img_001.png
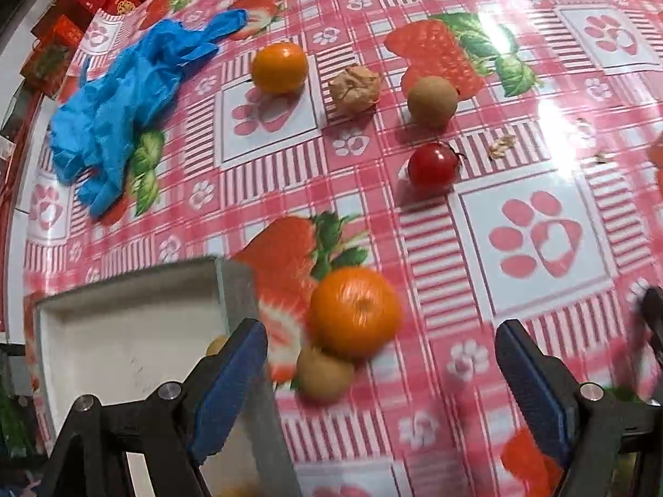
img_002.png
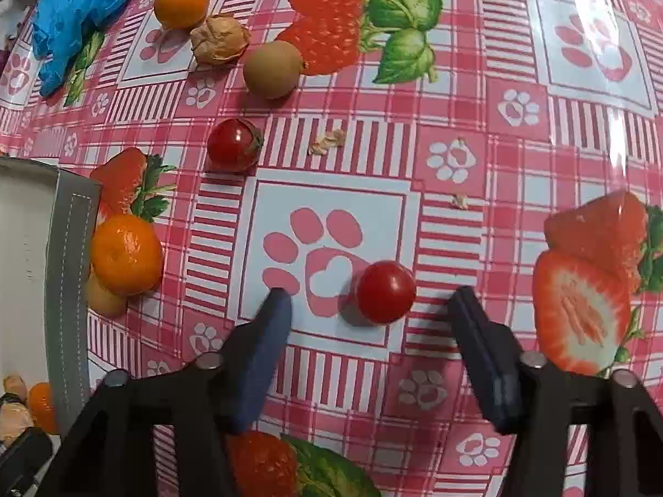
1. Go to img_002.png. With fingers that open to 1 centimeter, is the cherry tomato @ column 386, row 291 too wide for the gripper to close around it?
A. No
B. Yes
B
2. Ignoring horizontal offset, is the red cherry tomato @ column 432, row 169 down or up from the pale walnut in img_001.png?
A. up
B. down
B
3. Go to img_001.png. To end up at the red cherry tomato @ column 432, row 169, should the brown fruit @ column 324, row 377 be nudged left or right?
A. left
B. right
B
